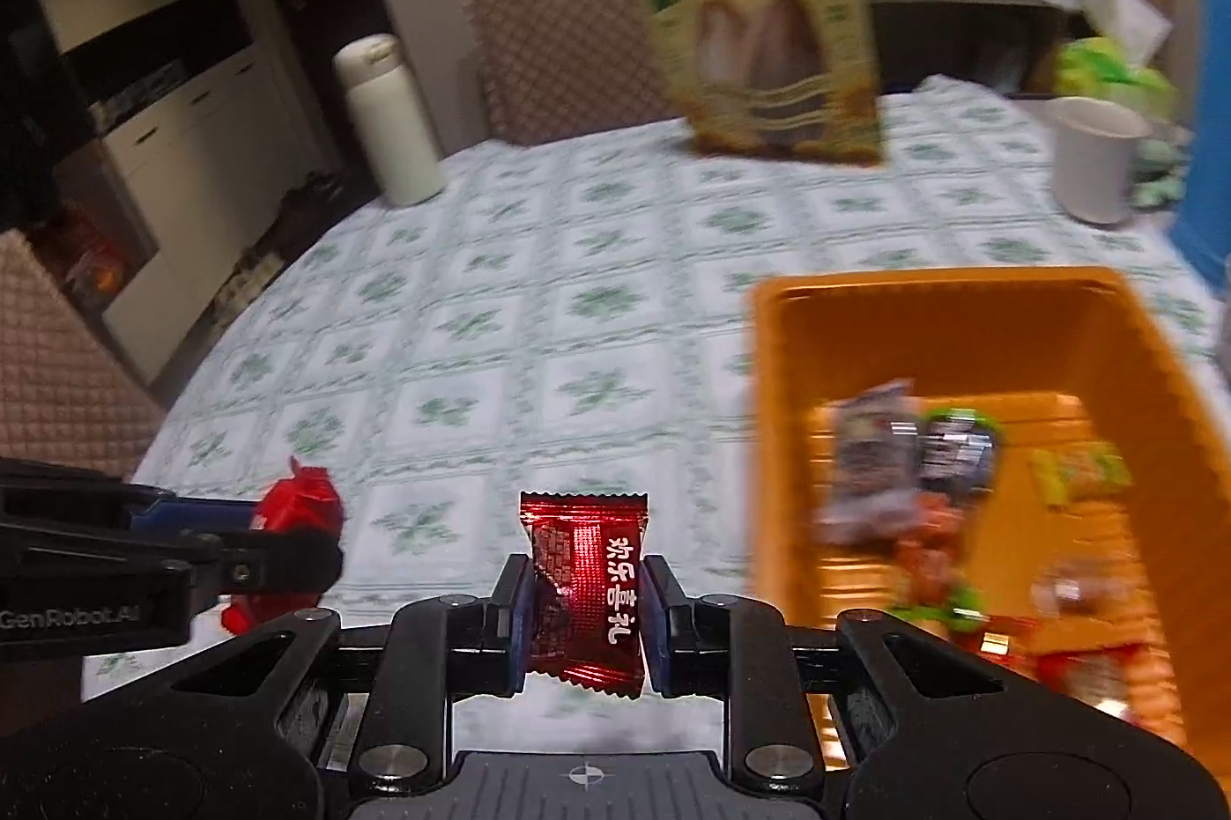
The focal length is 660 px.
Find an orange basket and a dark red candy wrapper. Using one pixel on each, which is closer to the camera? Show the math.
Orange basket: pixel (1059, 355), depth ≈ 28.6 cm
Dark red candy wrapper: pixel (584, 537), depth ≈ 14.3 cm
Compare the depths: 14.3 < 28.6
Closer: dark red candy wrapper
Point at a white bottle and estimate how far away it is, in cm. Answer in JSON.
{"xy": [383, 100], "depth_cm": 58.9}
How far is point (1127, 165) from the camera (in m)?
0.340
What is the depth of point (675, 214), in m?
0.514
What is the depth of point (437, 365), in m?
0.441
